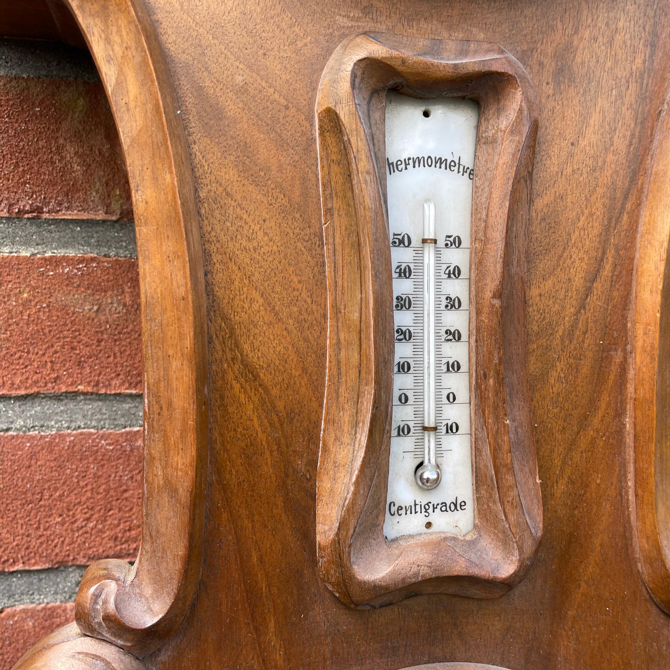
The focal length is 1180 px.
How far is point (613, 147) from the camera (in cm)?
46.3
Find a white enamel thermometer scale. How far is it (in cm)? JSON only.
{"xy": [431, 312], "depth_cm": 44.6}
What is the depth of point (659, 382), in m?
0.464
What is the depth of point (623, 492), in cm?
46.7
